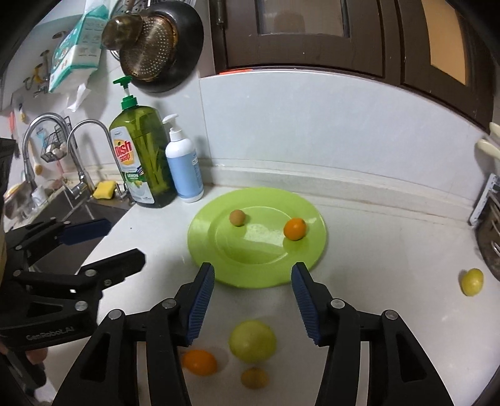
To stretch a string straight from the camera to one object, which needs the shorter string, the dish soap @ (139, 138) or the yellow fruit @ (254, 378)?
the yellow fruit
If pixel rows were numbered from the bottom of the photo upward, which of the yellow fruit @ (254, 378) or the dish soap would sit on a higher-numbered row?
the dish soap
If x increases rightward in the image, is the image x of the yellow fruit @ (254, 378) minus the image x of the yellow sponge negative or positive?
positive
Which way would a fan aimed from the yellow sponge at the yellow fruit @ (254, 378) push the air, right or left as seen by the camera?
right
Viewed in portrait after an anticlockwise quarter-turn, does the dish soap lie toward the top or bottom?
bottom
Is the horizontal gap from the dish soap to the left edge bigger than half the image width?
no
